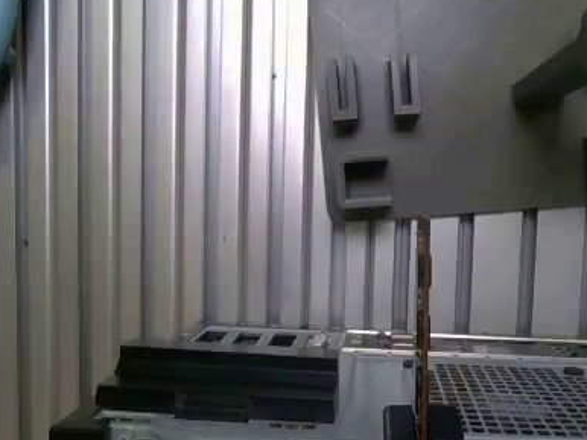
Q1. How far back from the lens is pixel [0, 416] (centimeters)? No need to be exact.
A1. about 41 cm

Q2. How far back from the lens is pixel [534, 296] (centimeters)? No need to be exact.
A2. about 36 cm

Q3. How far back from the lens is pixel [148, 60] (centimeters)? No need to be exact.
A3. about 38 cm

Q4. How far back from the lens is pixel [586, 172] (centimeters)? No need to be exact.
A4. about 34 cm

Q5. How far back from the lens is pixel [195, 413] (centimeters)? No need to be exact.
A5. about 22 cm

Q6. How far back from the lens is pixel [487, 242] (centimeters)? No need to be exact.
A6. about 36 cm

